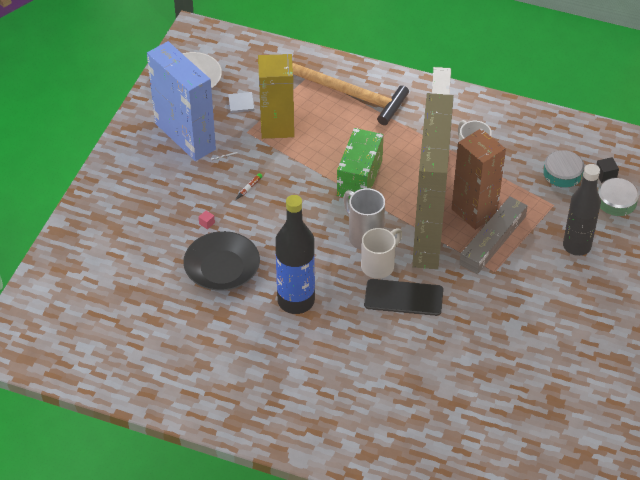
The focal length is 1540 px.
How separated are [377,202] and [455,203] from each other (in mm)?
180

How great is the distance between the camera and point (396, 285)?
3.138 meters

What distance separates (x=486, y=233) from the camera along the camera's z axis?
10.456 ft

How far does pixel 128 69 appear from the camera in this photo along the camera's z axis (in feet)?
15.833

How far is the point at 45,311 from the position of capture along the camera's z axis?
310.7 cm

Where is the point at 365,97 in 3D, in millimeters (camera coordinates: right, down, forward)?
(102, -320, 3471)

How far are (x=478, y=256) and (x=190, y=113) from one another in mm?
677

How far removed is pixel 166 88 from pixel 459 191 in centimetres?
66.1

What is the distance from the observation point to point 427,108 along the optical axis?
306.0 centimetres

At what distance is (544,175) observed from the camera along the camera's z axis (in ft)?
10.937

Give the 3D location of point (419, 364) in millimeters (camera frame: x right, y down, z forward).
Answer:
(195, 244, 3022)

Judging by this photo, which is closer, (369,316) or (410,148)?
(369,316)

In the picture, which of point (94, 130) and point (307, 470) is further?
point (94, 130)

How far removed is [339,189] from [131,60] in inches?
68.91

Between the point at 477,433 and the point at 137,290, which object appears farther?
the point at 137,290

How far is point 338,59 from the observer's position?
3578 millimetres

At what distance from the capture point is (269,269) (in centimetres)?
317.6
